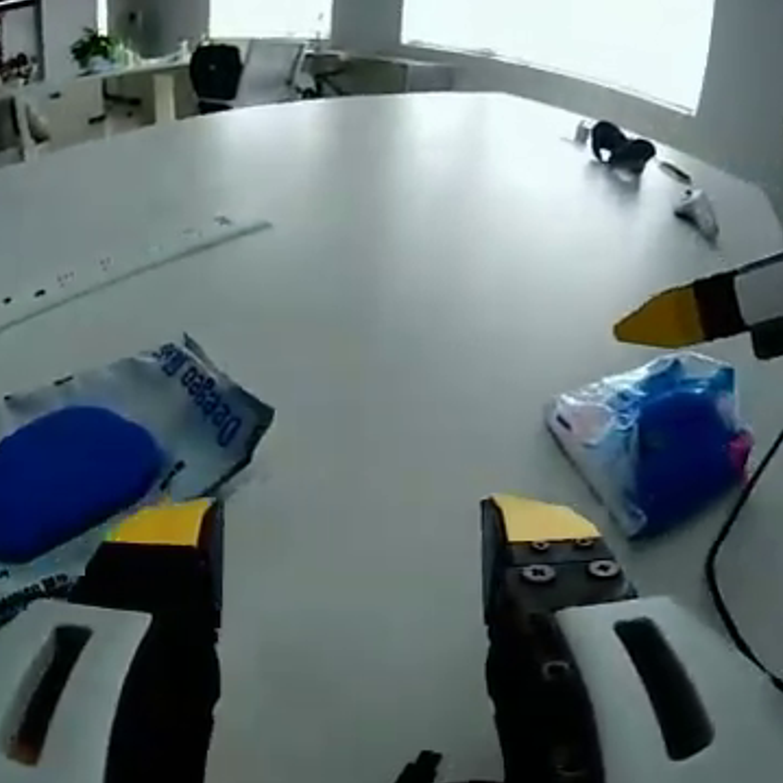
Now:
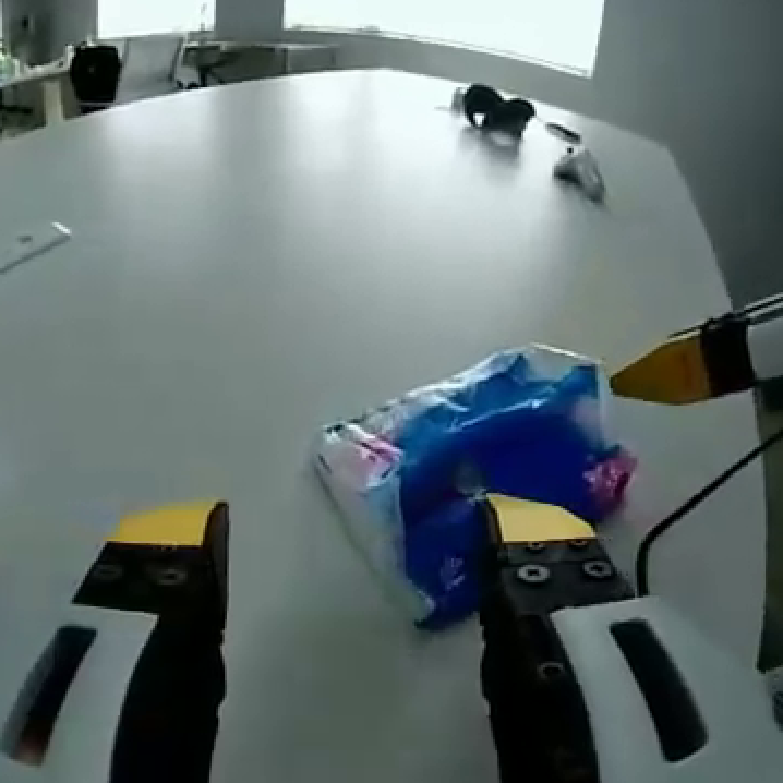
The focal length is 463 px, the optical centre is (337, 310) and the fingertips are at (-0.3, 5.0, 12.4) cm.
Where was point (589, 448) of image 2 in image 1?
[725, 429]
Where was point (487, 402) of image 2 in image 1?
[657, 390]
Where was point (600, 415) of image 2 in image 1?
[735, 406]
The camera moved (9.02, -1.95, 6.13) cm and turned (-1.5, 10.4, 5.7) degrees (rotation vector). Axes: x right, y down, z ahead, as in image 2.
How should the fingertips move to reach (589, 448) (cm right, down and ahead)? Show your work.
Match in image 1: (725, 429)
Lens distortion: too large to triangulate
Depth ≈ 18.7 cm
Right of the camera ≈ 11.8 cm
Down from the camera ≈ 6.5 cm
Offset = (right, down, depth) - fingertips = (11.8, 6.5, 18.7) - (-0.3, 5.0, 12.4) = (12.1, 1.5, 6.3) cm
Between the fingers? no
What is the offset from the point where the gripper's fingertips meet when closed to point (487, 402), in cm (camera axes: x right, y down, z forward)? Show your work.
Match in image 1: (657, 390)
Lens distortion: too large to triangulate
Depth ≈ 20.5 cm
Right of the camera ≈ 7.0 cm
Down from the camera ≈ 4.3 cm
Offset = (right, down, depth) - fingertips = (7.0, 4.3, 20.5) - (-0.3, 5.0, 12.4) = (7.3, -0.7, 8.1) cm
Between the fingers? no
